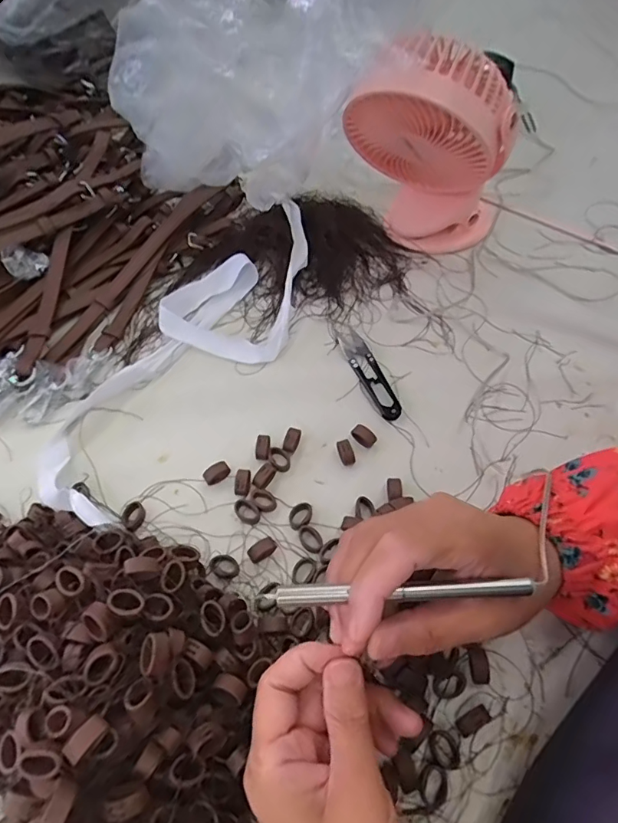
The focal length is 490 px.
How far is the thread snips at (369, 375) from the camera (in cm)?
45.1
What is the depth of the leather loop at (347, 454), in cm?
40.6
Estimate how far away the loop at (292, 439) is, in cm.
41.3
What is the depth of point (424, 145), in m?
0.409
